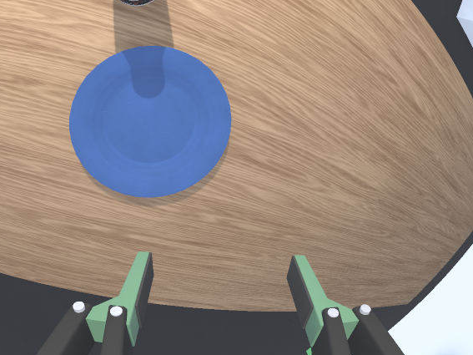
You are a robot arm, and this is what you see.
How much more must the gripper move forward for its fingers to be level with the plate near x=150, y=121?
~245 millimetres
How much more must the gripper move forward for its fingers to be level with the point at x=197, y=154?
~258 millimetres
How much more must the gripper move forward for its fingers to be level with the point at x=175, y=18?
~235 millimetres
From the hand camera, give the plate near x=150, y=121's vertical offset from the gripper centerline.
Up 25 millimetres
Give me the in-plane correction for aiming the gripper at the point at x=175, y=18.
Left 45 millimetres, then up 153 millimetres
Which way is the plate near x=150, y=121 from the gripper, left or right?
Left
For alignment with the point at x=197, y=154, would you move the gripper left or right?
Left
